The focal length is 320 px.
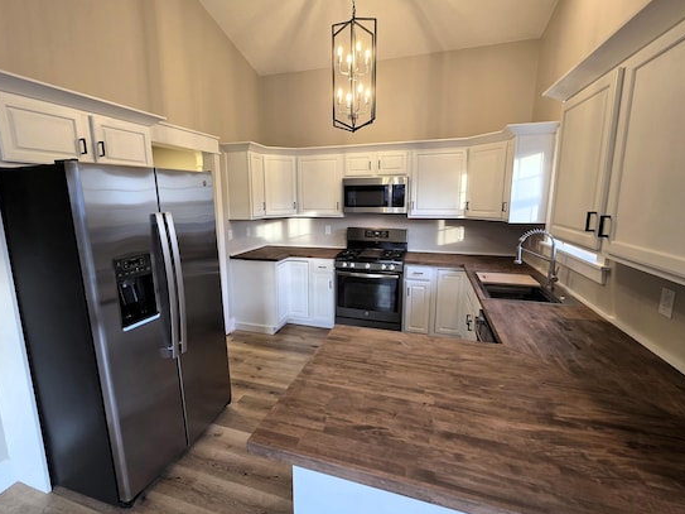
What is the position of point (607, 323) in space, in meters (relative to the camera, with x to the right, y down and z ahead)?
(1.45, 0.36, 1.86)

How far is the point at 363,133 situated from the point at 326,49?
105cm

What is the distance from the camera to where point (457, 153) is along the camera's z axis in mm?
3550

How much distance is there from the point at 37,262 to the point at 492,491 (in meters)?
2.08

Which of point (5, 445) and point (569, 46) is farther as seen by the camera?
point (569, 46)

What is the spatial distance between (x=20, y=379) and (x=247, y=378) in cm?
161

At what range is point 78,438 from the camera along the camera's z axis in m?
1.67

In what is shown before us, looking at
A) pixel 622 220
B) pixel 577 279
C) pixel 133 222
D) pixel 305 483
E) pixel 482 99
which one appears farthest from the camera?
pixel 482 99

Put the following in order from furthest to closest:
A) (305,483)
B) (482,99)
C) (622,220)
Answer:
(482,99) > (622,220) > (305,483)

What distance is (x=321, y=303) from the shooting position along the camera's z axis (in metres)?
3.97

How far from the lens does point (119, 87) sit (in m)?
2.38

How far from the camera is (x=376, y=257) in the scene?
387 centimetres

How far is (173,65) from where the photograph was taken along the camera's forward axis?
2.86 m

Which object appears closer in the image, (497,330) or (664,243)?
(664,243)

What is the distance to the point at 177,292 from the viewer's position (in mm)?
1872

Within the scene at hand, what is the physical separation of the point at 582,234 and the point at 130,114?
2732mm

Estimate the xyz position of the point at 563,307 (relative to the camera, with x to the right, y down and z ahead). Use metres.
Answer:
(1.37, 0.31, 2.10)

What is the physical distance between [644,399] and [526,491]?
0.73 metres

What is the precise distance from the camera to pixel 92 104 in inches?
72.1

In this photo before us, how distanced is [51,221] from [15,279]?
1.52ft

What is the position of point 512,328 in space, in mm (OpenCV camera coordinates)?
(901, 381, 1775)

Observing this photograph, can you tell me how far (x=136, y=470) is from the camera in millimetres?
1718

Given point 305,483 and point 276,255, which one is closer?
point 305,483
